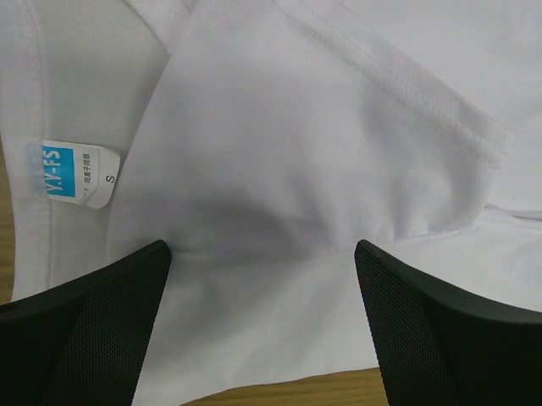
**Question:** Say the depth of the spot at 157,116. (Unit: cm)
**Answer:** 13.0

**Question:** In this picture, how far from the camera is the spot at 173,391 in cm?
**Answer:** 17.1

**Question:** Any idea how far the spot at 3,158 is from the spot at 173,391 in cm?
**Answer:** 13.3

**Question:** Depth reading at the spot at 284,381 in cm?
**Answer:** 19.4

**Question:** From the camera's point of view, which is nearer: the spot at 355,153 or the spot at 524,200?
**Answer:** spot at 355,153

**Question:** Less than 9.6 centimeters from the camera: is that where the spot at 3,158 is?
**Answer:** No

**Question:** Kindly provide the distance between the spot at 157,116 and the spot at 284,381. (Unit: cm)
**Answer:** 16.1

**Question:** Under 35 centimeters from the camera, the spot at 240,359?
**Answer:** Yes

